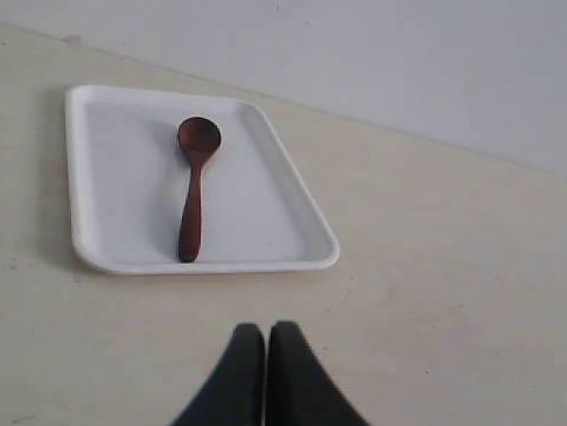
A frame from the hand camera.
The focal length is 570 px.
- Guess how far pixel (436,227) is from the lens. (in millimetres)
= 541
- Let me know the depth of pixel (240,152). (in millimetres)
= 550
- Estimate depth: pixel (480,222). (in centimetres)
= 56.9
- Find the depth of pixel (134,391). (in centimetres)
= 31.4
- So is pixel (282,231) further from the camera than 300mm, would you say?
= yes
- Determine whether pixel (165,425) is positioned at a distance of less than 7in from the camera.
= no
